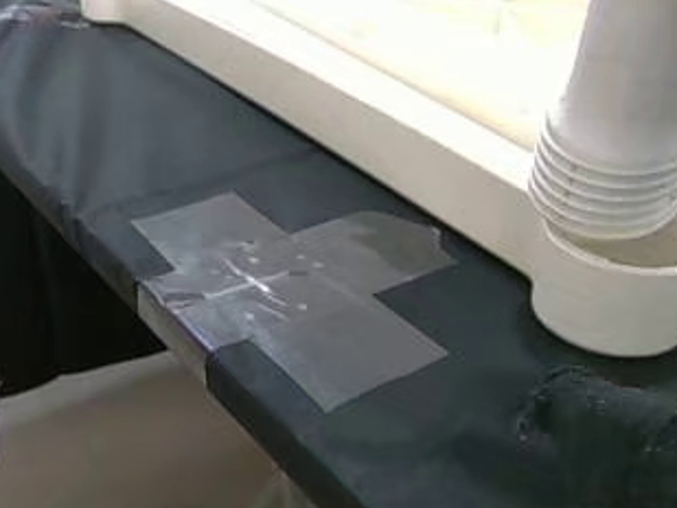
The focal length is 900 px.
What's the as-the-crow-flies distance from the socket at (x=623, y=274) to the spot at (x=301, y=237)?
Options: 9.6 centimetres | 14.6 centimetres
14.6 centimetres

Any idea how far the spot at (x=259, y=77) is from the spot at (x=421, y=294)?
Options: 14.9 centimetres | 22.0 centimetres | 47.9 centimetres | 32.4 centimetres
22.0 centimetres

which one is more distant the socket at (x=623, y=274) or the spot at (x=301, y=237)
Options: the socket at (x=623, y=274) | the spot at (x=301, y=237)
the spot at (x=301, y=237)

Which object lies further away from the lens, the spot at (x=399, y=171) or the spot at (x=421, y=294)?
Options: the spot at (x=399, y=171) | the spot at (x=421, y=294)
the spot at (x=399, y=171)

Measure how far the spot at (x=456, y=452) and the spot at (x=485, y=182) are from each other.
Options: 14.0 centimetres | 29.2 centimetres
14.0 centimetres

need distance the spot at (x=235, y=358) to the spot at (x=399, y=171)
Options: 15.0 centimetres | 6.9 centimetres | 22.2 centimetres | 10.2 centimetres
15.0 centimetres

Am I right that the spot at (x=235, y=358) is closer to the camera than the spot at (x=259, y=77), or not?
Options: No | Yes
Yes

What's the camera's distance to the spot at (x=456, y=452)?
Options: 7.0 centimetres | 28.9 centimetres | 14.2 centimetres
28.9 centimetres

